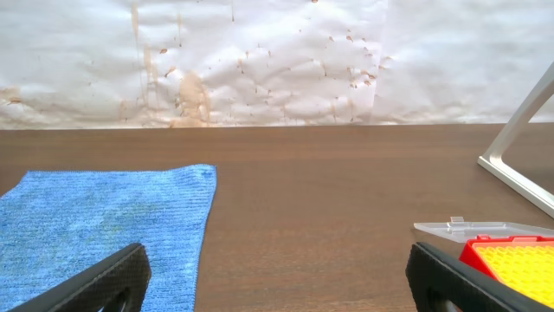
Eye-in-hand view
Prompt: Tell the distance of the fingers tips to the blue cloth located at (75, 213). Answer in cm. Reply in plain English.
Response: The blue cloth located at (75, 213) lies roughly 37.2cm from the fingertips.

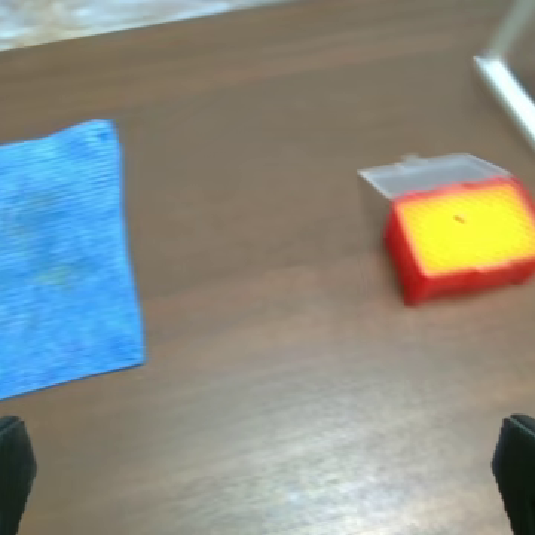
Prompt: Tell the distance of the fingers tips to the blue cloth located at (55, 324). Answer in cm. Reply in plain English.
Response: The blue cloth located at (55, 324) lies roughly 40.1cm from the fingertips.

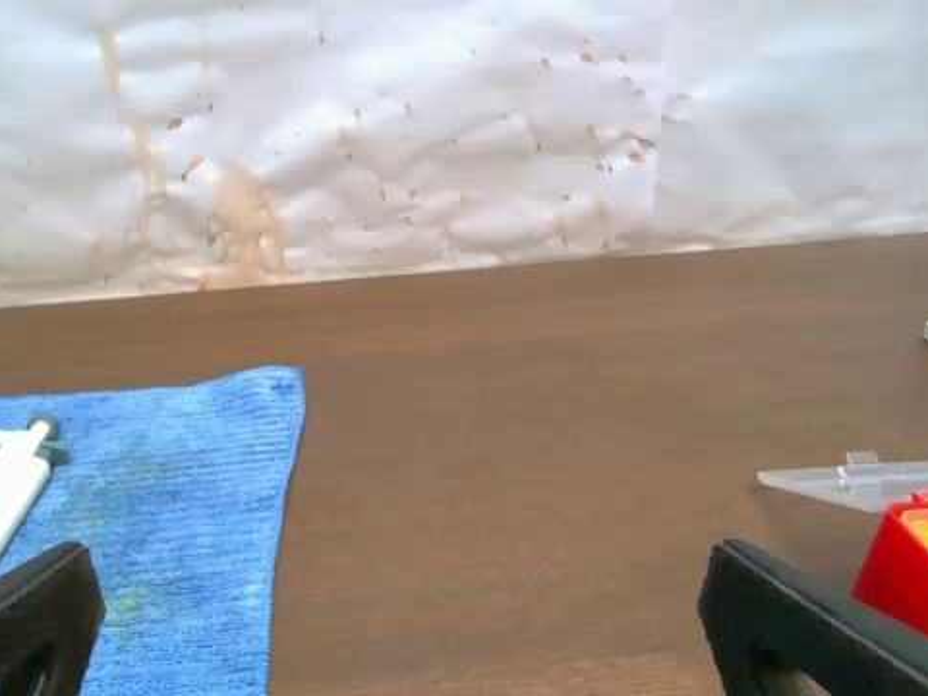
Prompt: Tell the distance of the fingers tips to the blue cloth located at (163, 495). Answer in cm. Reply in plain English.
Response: The blue cloth located at (163, 495) lies roughly 29.9cm from the fingertips.

